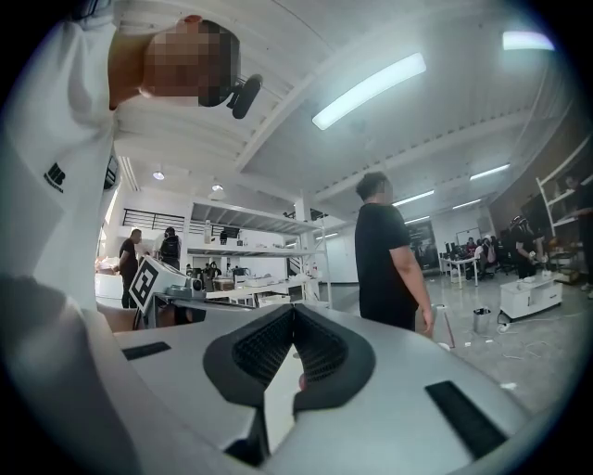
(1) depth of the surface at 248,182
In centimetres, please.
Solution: 233.8 cm
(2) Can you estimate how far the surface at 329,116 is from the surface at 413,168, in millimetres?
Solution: 2532 mm
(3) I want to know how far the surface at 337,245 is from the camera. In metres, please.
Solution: 6.223 m
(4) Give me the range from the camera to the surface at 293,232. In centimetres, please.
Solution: 257.8 cm
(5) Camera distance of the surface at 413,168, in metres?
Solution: 2.294 m
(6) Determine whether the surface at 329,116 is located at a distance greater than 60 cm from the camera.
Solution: yes
